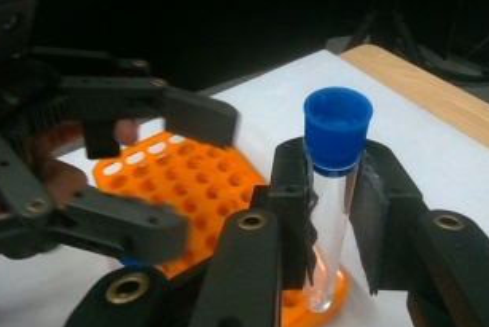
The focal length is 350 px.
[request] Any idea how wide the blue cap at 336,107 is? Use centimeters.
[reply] ~1.3 centimeters
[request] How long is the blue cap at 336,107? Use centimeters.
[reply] ~2.1 centimeters
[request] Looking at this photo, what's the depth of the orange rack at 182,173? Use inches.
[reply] ~12.6 inches
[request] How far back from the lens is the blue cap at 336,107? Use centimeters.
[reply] ~8.1 centimeters
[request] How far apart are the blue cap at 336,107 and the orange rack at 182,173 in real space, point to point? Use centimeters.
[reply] ~26.6 centimeters
